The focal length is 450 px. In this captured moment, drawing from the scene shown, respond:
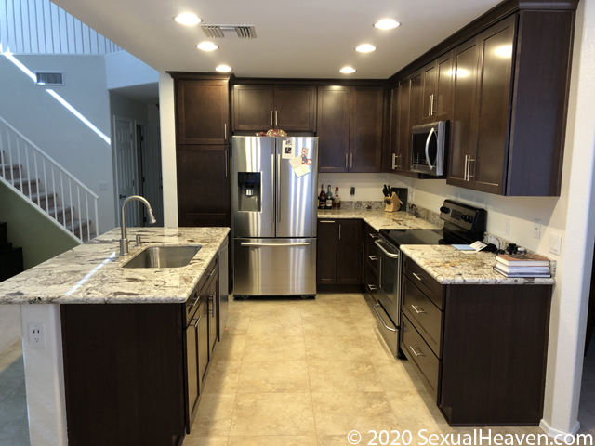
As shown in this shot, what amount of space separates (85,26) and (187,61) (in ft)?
10.2

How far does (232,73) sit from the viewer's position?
4.60 metres

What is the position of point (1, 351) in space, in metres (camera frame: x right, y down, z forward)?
(-2.26, 0.98, 3.44)

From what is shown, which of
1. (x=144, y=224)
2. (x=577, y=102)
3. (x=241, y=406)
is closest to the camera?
(x=577, y=102)

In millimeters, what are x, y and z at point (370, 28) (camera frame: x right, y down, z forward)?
(475, -1267, 2934)

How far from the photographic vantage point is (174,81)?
181 inches

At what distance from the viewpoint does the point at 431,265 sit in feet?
8.79

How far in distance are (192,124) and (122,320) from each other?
116 inches

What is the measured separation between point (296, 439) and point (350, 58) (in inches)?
117

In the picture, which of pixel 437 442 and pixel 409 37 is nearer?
pixel 437 442

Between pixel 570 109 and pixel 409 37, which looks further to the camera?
pixel 409 37

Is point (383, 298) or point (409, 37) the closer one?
point (409, 37)

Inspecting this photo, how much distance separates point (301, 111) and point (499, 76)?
267cm

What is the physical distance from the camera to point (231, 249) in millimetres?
4770

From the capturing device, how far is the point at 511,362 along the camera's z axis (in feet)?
8.16

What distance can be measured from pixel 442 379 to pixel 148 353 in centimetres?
159

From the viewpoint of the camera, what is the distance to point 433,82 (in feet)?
11.5

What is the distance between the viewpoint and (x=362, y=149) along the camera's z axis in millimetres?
5000

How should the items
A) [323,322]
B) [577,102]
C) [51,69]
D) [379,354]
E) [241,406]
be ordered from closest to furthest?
1. [577,102]
2. [241,406]
3. [379,354]
4. [323,322]
5. [51,69]

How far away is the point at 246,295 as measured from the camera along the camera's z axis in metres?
4.73

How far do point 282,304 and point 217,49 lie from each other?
2.50 meters

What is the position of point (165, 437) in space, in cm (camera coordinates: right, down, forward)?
(-64, 104, 219)

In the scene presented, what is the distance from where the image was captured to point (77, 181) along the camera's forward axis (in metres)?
5.45
